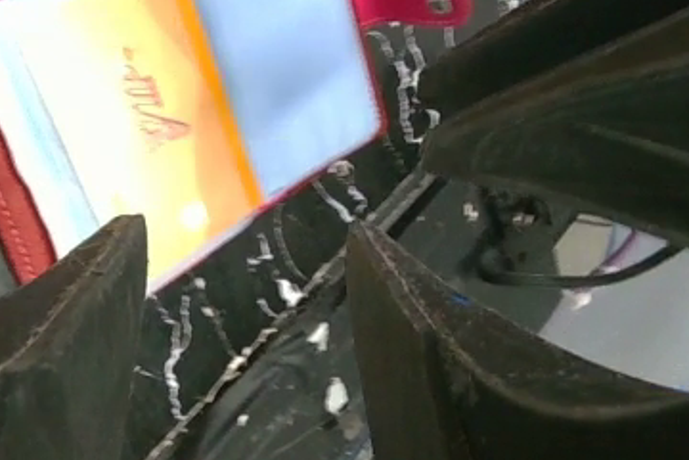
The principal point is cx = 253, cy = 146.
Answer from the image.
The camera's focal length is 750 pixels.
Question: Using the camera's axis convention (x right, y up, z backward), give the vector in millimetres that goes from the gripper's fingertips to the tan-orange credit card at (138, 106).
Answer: (-32, 30, -70)

